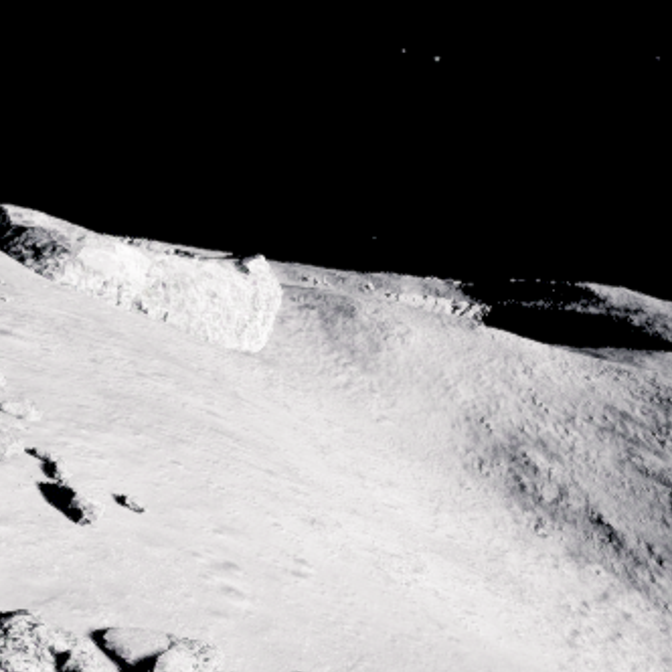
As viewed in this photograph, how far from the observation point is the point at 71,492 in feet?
45.9

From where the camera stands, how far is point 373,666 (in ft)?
47.3

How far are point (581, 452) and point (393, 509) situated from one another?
32818 mm

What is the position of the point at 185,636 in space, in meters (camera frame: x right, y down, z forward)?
(-2.42, 4.94, 11.84)

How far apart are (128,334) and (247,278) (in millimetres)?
18409

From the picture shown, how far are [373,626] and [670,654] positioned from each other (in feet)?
69.3

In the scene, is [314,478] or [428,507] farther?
[428,507]

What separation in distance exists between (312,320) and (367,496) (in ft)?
134

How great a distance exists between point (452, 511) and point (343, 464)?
31.1 feet

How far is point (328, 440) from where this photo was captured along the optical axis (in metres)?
40.5

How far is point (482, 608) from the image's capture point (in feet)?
77.9

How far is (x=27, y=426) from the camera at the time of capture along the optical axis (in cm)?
1679

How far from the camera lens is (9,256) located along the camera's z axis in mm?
40471

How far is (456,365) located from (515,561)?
37228mm

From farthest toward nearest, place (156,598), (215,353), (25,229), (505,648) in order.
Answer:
(215,353) > (25,229) > (505,648) > (156,598)

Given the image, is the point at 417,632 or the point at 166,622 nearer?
the point at 166,622

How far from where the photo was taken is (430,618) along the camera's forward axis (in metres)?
19.3

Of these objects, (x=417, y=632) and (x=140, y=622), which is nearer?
(x=140, y=622)

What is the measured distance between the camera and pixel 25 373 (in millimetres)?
20411

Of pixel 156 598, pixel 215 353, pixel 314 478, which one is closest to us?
pixel 156 598

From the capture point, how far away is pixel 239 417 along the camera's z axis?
99.4ft

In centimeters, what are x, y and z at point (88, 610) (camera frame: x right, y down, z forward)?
(-377, 419, 1115)

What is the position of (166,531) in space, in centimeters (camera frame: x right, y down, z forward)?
(-362, 422, 1544)
